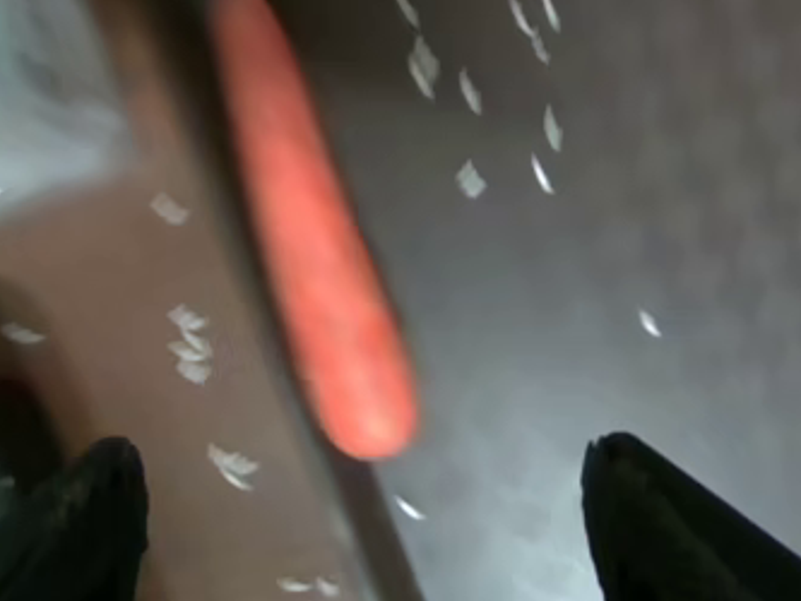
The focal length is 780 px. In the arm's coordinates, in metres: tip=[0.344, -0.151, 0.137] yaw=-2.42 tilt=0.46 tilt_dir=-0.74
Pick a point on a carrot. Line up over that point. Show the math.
Carrot: pixel (340, 320)
Spot straight below the gripper: (383, 327)
Error right in the picture ≈ -0.011 m
Error up in the picture ≈ 0.002 m
Picture right, in the arm's axes = (cos(yaw), sin(yaw)) = (cos(-2.42), sin(-2.42)) = (-0.751, -0.661)
Picture up, in the arm's axes = (-sin(yaw), cos(yaw)) = (0.661, -0.751)
Move = error right · picture right + error up · picture up = -0.011 · (-0.751, -0.661) + 0.002 · (0.661, -0.751) = (0.010, 0.006) m
Goal = tip + move = (0.344, -0.151) + (0.010, 0.006) = (0.354, -0.145) m
Distance to move = √(0.010² + 0.006²) = 0.012 m
Already lined up (within 0.02 m)? 0.012 < 0.02, so yes
